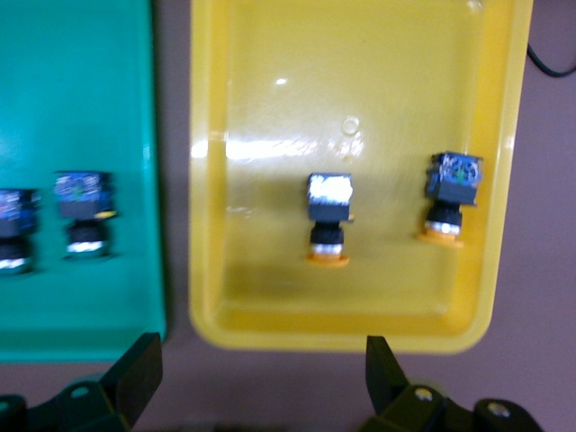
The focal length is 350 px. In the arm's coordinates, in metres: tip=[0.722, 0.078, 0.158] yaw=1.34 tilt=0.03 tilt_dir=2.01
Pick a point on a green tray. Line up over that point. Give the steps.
Green tray: at (76, 89)
Spot straight below the gripper: (273, 264)
Gap right in the picture ≈ -0.167 m
Gap up in the picture ≈ 0.158 m
Picture right, in the arm's axes = (cos(yaw), sin(yaw)) = (cos(1.34), sin(1.34)) = (0.229, 0.973)
Picture up, in the arm's axes = (-sin(yaw), cos(yaw)) = (-0.973, 0.229)
Move = gap right × picture right + gap up × picture up = -0.167 × (0.229, 0.973) + 0.158 × (-0.973, 0.229) = (-0.192, -0.126) m
Goal = tip + move = (0.722, 0.078) + (-0.192, -0.126) = (0.530, -0.048) m
Distance to move = √((-0.192)² + (-0.126)²) = 0.230 m
Already lined up (within 0.02 m)? 0.230 ≥ 0.02, so no
